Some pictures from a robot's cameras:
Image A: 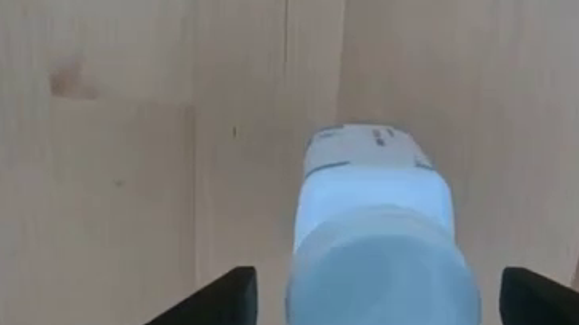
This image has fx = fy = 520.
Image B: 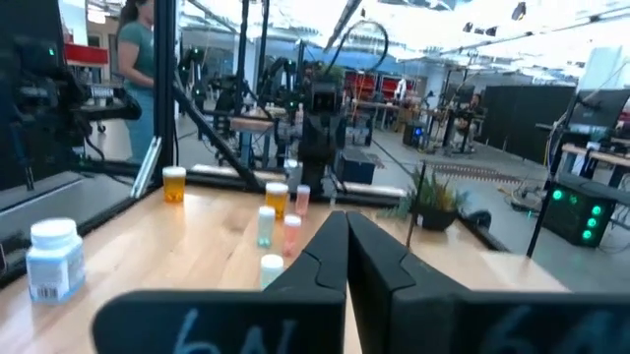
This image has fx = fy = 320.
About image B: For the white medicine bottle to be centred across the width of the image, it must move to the right.
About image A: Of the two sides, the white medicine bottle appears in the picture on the right.
